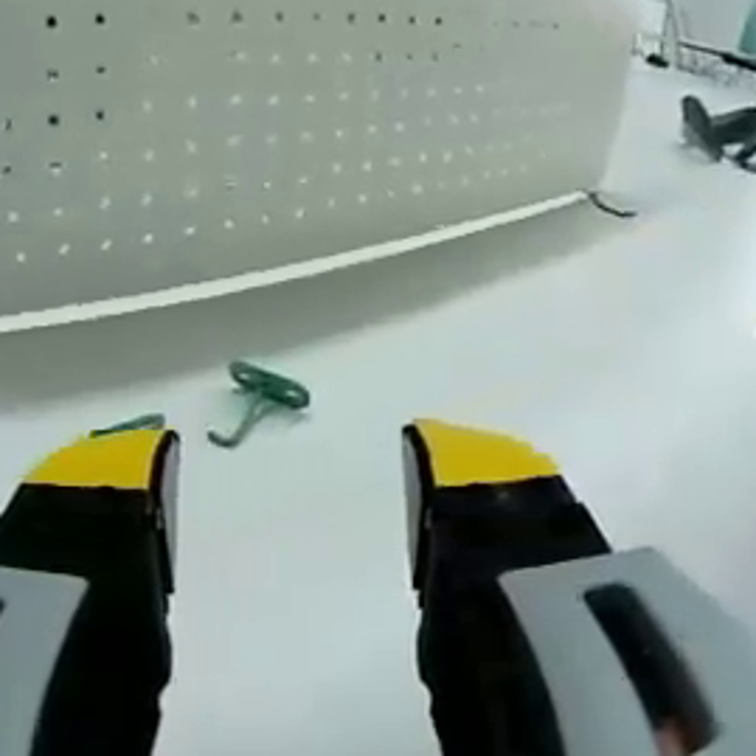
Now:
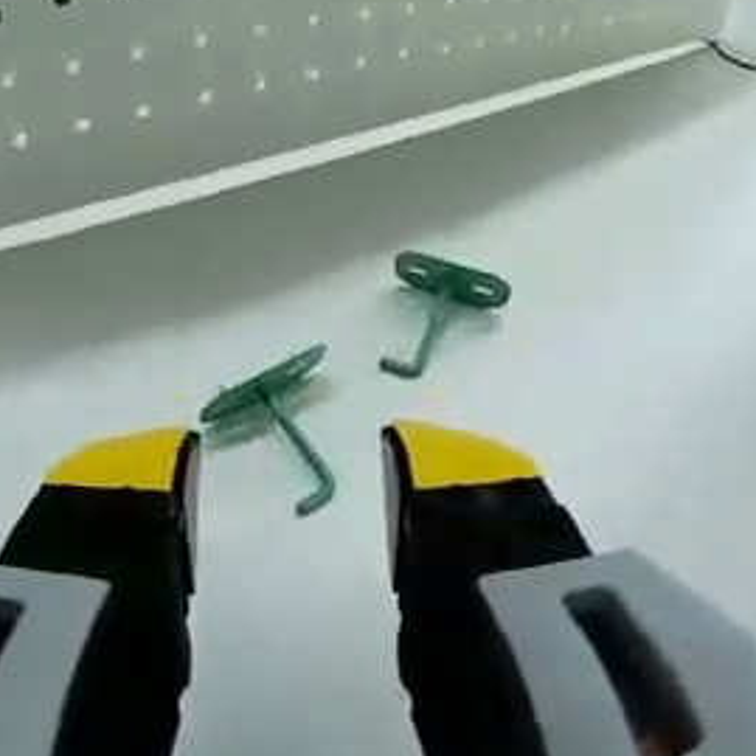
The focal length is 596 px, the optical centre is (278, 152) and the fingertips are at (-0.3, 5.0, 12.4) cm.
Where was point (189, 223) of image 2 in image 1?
[116, 331]
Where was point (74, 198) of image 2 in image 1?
[24, 305]
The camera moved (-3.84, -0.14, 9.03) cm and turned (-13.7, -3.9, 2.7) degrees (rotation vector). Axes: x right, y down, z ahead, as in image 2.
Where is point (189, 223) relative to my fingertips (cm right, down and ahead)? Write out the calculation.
Same point in image 1: (116, 331)
Lens distortion: too large to triangulate
Depth ≈ 25.3 cm
Right of the camera = (x - centre x) · depth / focal length = (189 - 278) · 25.3 / 596 = -3.8 cm
Down from the camera = (y - centre y) · depth / focal length = (223 - 152) · 25.3 / 596 = 3.0 cm
Offset = (right, down, depth) - fingertips = (-3.8, 3.0, 25.3) - (-0.3, 5.0, 12.4) = (-3.5, -2.0, 12.9) cm
Would closing now pinch that exact spot? no
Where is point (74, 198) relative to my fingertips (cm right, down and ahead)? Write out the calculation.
Same point in image 1: (24, 305)
Lens distortion: too large to triangulate
Depth ≈ 24.2 cm
Right of the camera ≈ -8.6 cm
Down from the camera ≈ 1.9 cm
Offset = (right, down, depth) - fingertips = (-8.6, 1.9, 24.2) - (-0.3, 5.0, 12.4) = (-8.3, -3.1, 11.8) cm
Would closing now pinch that exact spot? no
